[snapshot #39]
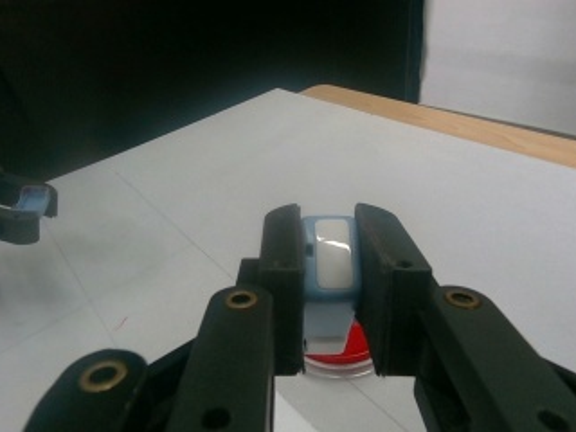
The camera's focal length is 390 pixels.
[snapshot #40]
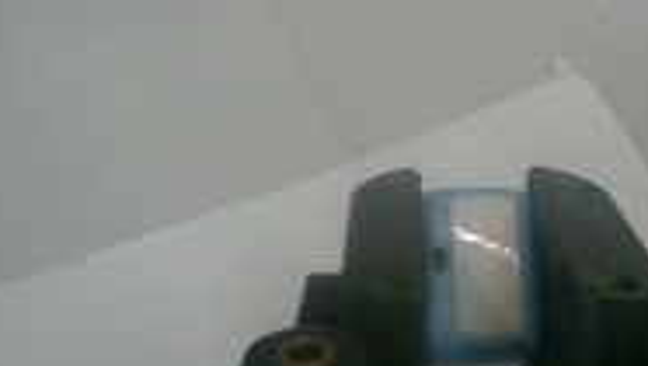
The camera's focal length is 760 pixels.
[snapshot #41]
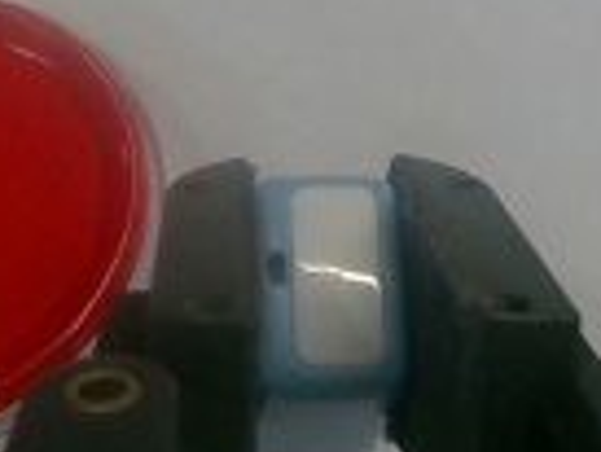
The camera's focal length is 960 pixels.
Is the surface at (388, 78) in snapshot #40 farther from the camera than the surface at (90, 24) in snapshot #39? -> No.
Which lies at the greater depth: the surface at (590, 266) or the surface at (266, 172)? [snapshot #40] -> The surface at (266, 172).
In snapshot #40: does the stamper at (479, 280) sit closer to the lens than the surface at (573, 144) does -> Yes.
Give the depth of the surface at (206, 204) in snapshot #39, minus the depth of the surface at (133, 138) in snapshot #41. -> 24.5 cm.
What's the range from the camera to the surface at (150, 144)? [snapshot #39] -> About 51.7 cm.
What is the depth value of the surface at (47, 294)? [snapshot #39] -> About 31.5 cm.
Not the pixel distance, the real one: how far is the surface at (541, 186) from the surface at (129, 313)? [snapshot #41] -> About 10.1 cm.
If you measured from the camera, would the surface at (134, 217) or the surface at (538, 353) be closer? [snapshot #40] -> The surface at (538, 353).
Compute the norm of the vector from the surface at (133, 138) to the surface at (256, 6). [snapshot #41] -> About 4.8 cm.
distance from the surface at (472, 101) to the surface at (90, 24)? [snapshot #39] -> About 139.0 cm.
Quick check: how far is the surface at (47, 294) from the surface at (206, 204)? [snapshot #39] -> About 15.5 cm.
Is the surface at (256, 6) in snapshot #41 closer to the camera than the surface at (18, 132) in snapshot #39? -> Yes.
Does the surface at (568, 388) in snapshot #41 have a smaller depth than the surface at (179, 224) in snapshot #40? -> Yes.
